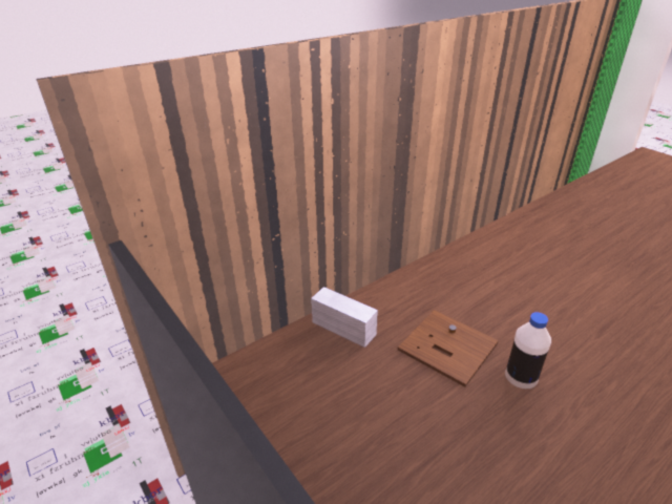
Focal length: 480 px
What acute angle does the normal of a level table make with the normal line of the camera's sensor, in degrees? about 55°
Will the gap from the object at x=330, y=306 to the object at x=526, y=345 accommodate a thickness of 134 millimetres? yes
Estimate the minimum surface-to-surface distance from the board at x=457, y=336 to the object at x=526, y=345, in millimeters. about 44 millimetres
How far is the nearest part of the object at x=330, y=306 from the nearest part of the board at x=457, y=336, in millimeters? about 61 millimetres
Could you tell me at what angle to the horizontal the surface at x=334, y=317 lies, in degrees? about 90°
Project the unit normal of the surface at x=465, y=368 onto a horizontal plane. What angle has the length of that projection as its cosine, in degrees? about 90°
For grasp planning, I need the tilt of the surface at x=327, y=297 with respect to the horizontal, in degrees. about 1°
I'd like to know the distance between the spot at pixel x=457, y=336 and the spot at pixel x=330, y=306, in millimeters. about 285 millimetres
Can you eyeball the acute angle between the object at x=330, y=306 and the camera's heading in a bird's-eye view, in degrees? about 55°
